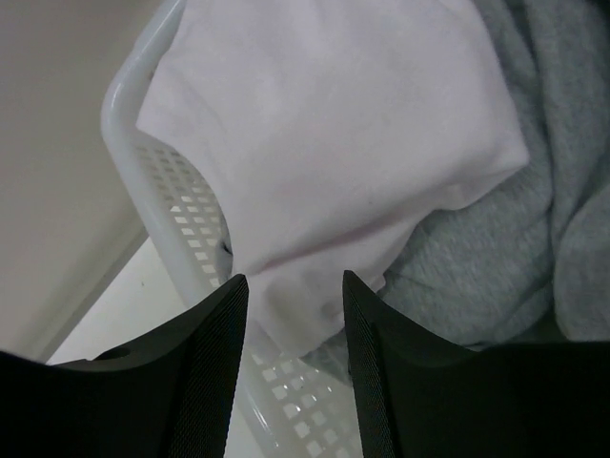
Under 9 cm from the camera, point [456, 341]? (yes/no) No.
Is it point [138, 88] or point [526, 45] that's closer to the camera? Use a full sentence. Of point [138, 88] and point [526, 45], the lower depth value goes to point [526, 45].
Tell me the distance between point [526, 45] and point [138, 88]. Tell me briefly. As the crow flies, point [526, 45] to point [138, 88] is 24.2 cm.
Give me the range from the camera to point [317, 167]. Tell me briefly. The image puts point [317, 167] at a depth of 14.8 cm.
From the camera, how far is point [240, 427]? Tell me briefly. Along the camera's viewing axis, point [240, 427] is 30.9 cm out.
